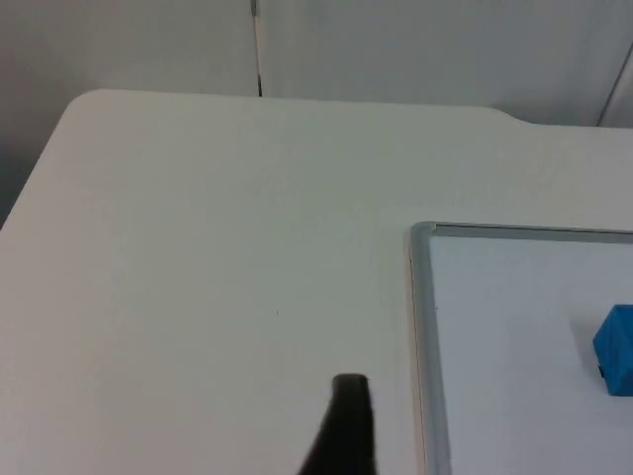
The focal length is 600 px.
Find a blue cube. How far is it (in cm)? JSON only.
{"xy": [614, 336], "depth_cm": 44.2}
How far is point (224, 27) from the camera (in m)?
0.641
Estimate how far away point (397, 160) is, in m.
0.627
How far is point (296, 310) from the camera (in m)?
0.494
